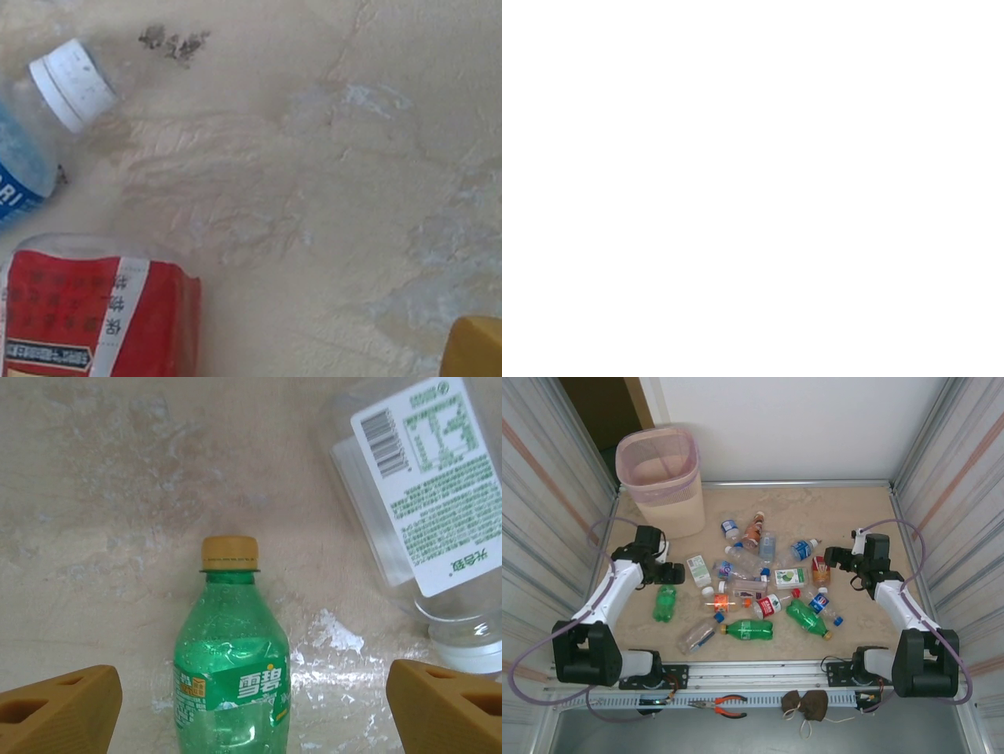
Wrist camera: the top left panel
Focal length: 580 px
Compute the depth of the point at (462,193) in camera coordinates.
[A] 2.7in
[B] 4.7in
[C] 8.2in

[C]

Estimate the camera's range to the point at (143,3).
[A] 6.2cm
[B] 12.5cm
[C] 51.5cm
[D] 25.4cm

[D]

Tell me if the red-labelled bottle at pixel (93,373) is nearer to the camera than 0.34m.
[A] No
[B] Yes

[B]

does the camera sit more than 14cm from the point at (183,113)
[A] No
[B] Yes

[B]

